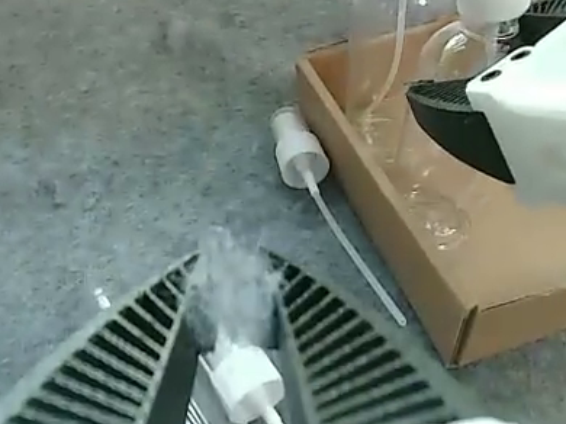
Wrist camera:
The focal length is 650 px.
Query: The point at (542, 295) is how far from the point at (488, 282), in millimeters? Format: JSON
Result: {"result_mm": 47}
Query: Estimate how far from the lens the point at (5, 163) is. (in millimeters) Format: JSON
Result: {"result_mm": 331}
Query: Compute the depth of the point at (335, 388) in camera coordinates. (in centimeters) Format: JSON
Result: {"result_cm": 10}
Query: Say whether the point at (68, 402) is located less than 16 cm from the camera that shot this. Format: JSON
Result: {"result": true}
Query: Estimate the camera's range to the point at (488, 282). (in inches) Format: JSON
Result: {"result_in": 11}
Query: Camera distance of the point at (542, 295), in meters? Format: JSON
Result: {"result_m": 0.23}
